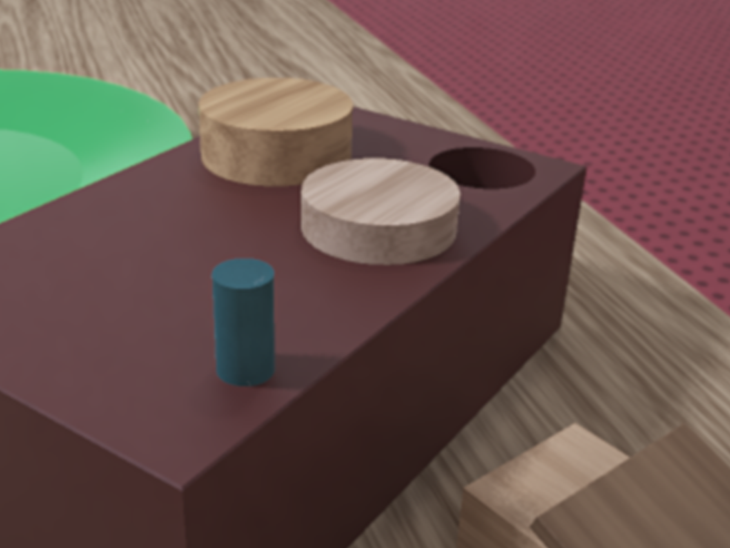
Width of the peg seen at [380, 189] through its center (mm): 43
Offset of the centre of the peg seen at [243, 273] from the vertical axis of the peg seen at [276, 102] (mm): 119
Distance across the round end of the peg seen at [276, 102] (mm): 48
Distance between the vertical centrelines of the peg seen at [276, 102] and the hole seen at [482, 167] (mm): 65
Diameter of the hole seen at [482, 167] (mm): 33
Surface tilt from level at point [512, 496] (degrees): 0
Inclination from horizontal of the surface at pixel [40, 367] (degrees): 0
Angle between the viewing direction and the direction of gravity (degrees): 61
